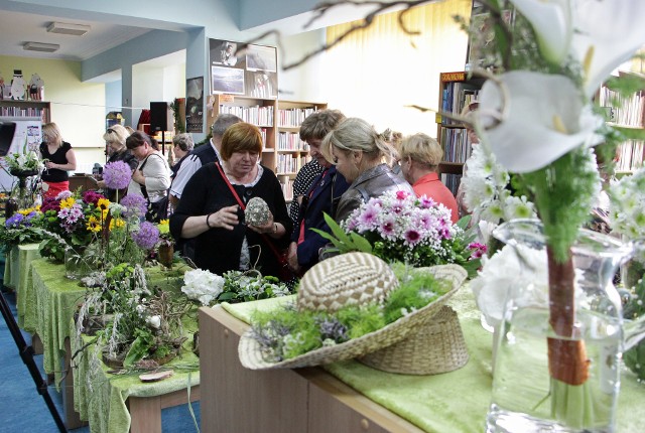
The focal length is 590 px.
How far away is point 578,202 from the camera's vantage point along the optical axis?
1.88 feet

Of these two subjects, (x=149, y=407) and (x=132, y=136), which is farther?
(x=132, y=136)

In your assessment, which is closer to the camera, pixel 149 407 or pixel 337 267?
pixel 337 267

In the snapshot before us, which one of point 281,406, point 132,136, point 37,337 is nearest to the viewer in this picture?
point 281,406

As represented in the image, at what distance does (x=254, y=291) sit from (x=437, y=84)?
16.4ft

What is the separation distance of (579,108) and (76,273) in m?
2.72

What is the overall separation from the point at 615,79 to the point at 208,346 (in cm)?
96

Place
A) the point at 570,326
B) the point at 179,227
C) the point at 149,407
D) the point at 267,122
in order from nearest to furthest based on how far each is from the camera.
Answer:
the point at 570,326 → the point at 149,407 → the point at 179,227 → the point at 267,122

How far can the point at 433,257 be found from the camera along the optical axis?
1.31 metres

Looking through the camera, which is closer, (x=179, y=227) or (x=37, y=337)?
(x=179, y=227)

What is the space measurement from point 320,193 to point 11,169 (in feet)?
10.6

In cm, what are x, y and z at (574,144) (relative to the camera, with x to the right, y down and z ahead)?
(20, -6, 47)

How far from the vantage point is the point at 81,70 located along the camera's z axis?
14195 millimetres

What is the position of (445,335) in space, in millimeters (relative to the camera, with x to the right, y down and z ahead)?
(194, 188, 924)

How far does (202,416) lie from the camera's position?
4.33 feet

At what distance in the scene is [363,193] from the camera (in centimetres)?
210

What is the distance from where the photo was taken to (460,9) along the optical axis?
552 cm

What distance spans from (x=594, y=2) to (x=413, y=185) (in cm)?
276

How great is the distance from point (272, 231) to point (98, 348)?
3.40ft

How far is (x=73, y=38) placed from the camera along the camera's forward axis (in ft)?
37.0

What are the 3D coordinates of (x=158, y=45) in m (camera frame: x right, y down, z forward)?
(-2.64, -2.75, 9.47)

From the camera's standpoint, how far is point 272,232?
274 cm

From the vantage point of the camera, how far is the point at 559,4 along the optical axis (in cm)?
52
